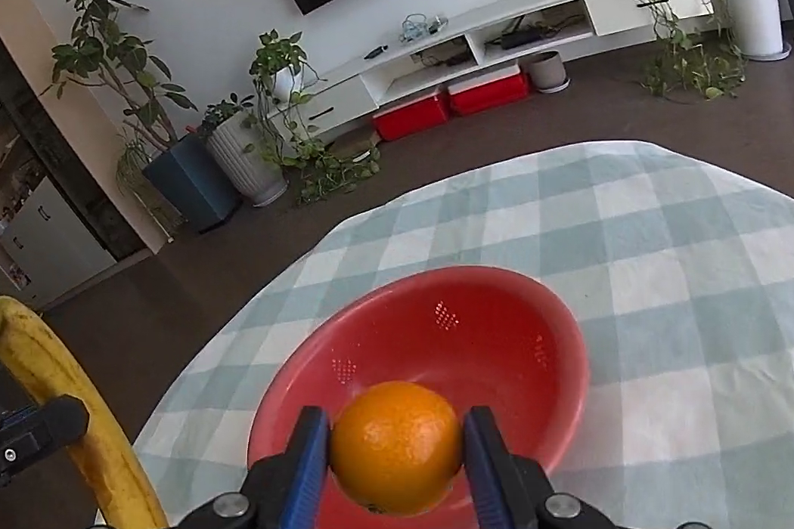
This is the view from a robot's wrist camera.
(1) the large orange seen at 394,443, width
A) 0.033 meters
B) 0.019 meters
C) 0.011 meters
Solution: A)
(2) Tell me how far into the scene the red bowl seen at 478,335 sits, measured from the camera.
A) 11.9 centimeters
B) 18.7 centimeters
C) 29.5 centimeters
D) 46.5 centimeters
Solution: C)
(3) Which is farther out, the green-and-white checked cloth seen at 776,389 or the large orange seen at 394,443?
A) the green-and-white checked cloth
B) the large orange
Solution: A)
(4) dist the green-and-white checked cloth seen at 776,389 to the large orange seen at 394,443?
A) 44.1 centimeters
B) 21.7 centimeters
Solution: B)
